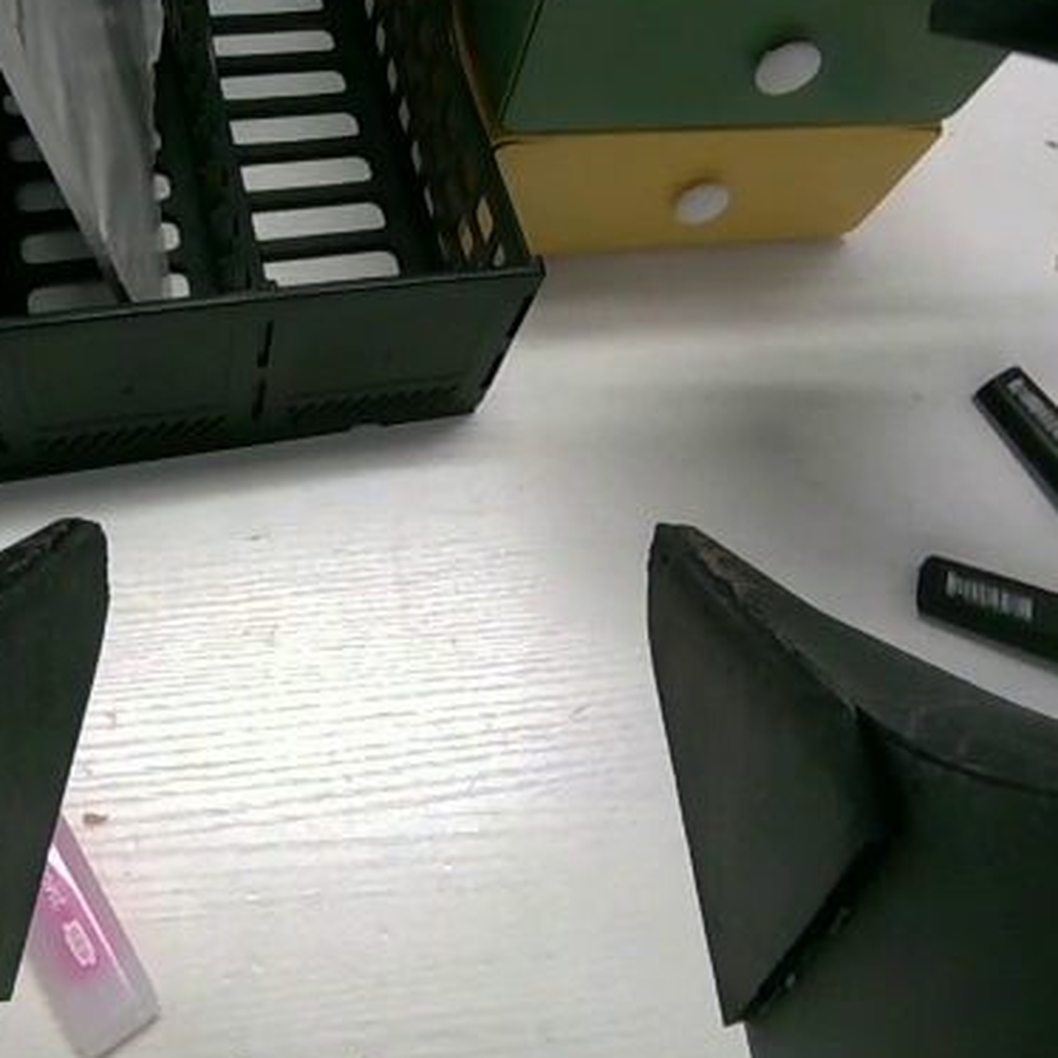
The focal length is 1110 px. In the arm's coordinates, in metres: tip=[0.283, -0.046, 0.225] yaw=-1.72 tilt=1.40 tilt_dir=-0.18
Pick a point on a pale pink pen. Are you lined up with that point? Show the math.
Pale pink pen: at (89, 971)
Going straight down, the gripper lands at: (251, 822)
Error right in the image ≈ -0.042 m
Error up in the image ≈ -0.043 m
Image right, in the arm's axes = (cos(yaw), sin(yaw)) = (cos(-1.72), sin(-1.72)) = (-0.149, -0.989)
Image up, in the arm's axes = (-sin(yaw), cos(yaw)) = (0.989, -0.149)
Move = error right × image right + error up × image up = -0.042 × (-0.149, -0.989) + (-0.043) × (0.989, -0.149) = (-0.036, 0.048) m
Target = tip + move = (0.283, -0.046) + (-0.036, 0.048) = (0.247, 0.002) m
Distance to move = √((-0.036)² + 0.048²) = 0.060 m
Lined up (within 0.02 m)? 0.060 ≥ 0.02, so no
